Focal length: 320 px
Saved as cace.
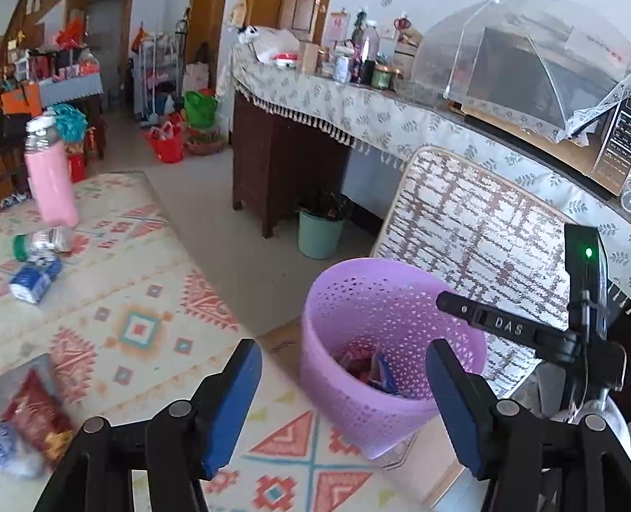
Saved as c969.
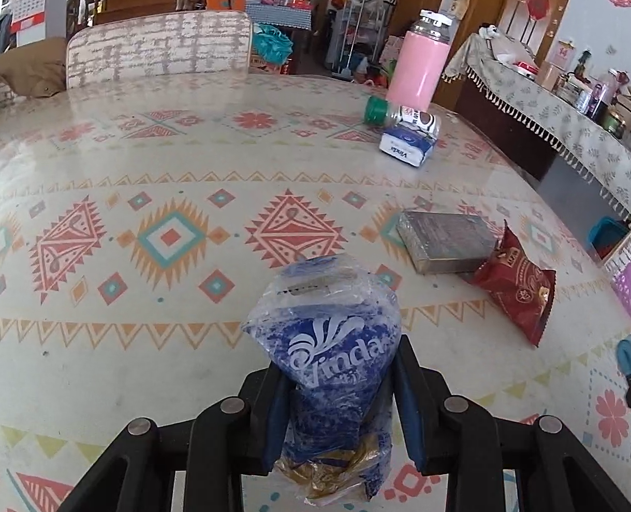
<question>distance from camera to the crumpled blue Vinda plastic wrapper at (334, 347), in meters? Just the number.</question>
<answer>0.096</answer>
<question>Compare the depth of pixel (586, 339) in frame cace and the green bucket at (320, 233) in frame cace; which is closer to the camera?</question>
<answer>pixel (586, 339) in frame cace</answer>
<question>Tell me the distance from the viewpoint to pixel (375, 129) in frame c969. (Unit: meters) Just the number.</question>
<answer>0.411</answer>
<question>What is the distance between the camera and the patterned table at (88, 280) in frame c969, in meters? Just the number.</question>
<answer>0.174</answer>
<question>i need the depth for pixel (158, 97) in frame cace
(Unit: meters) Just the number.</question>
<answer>3.090</answer>
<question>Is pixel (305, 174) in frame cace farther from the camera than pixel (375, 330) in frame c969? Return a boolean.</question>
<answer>True</answer>
